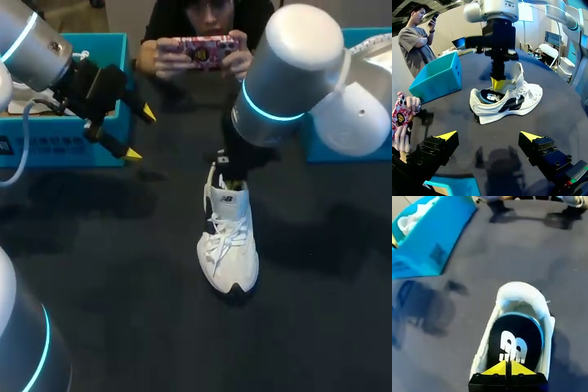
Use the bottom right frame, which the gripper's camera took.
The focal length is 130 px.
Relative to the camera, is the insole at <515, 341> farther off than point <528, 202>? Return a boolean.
false
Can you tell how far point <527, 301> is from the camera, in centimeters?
That's 11cm.
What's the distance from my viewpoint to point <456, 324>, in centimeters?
25cm from the camera.
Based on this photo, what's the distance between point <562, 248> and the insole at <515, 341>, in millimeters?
Around 237mm.
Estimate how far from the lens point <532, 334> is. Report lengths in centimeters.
The depth is 11cm.
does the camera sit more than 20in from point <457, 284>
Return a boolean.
false
